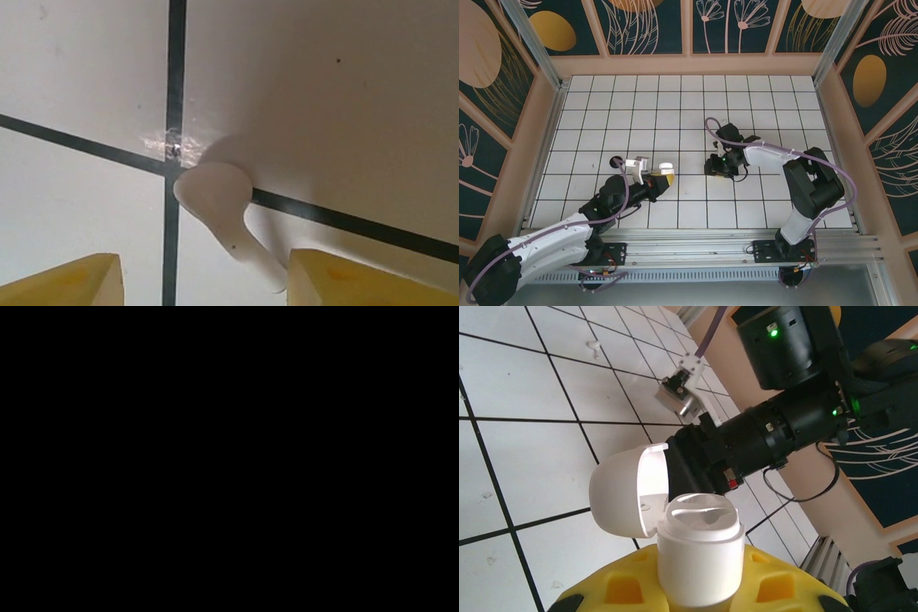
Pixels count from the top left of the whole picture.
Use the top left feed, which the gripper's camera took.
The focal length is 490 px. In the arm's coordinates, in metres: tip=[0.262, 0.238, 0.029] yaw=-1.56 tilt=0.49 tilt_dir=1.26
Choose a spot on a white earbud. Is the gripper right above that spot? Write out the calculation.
White earbud: at (214, 192)
Where the gripper would land: (218, 257)
Error right in the picture ≈ -0.004 m
Error up in the picture ≈ 0.011 m
Picture right, in the arm's axes = (cos(yaw), sin(yaw)) = (cos(-1.56), sin(-1.56)) = (0.011, -1.000)
Picture up, in the arm's axes = (-sin(yaw), cos(yaw)) = (1.000, 0.011)
Move = error right * picture right + error up * picture up = -0.004 * (0.011, -1.000) + 0.011 * (1.000, 0.011) = (0.011, 0.004) m
Goal = tip + move = (0.262, 0.238) + (0.011, 0.004) = (0.273, 0.242) m
Distance to move = sqrt(0.011^2 + 0.004^2) = 0.012 m
Lined up (within 0.02 m)? 0.012 < 0.02, so yes
